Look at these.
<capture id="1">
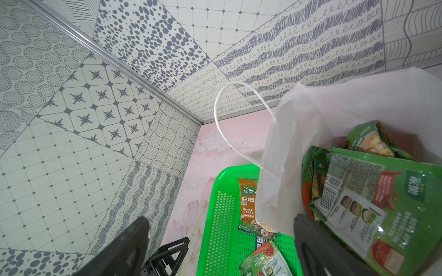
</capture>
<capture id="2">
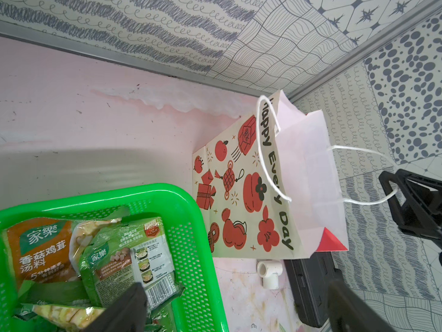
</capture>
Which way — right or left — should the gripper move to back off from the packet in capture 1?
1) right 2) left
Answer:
2
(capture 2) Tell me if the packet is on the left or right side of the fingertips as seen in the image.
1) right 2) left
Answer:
2
